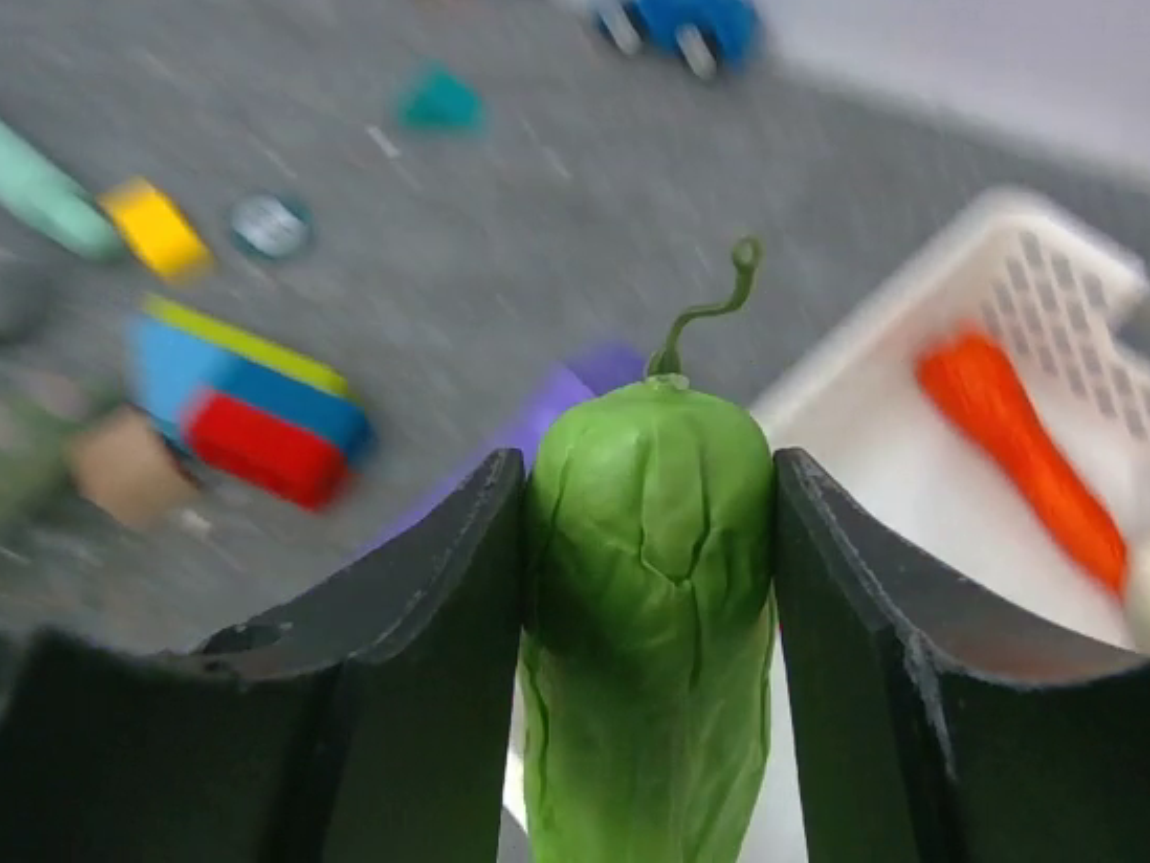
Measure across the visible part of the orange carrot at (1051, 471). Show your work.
Physical size ≈ 11.2 cm
Edge pixels: (941, 346), (1126, 557)
Size in pixels = √((1126 − 941)² + (557 − 346)²) = 281 px
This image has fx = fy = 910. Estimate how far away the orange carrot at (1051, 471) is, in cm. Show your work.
Distance from the camera = focal length × physical size ÷ size in pixels = 910 × 11.2 ÷ 281 = 36.3 cm
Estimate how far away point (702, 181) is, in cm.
48.6
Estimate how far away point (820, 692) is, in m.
0.105
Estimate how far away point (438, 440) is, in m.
0.402
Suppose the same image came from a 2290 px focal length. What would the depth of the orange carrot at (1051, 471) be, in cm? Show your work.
Distance from the camera = focal length × physical size ÷ size in pixels = 2290 × 11.2 ÷ 281 = 91.3 cm
